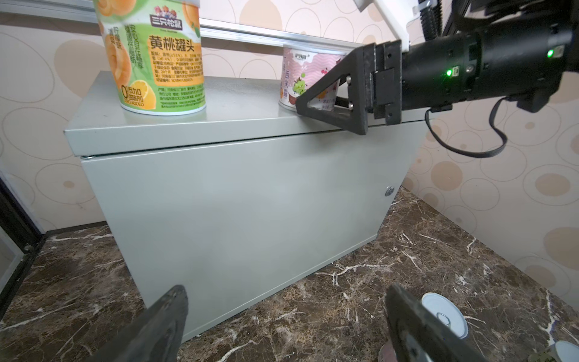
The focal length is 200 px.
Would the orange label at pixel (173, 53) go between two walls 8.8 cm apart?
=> Yes.
